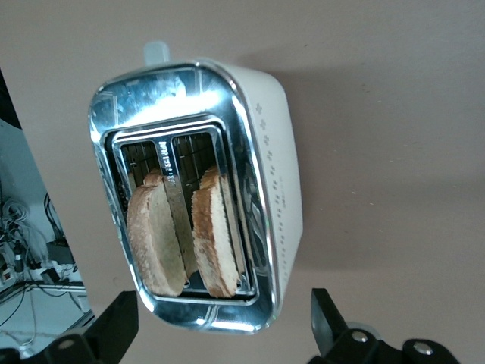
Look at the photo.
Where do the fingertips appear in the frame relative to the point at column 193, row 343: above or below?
above
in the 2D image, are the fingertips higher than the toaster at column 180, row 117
no
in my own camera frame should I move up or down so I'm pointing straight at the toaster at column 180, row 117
up
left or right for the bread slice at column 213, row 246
left
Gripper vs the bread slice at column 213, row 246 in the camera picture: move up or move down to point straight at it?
up
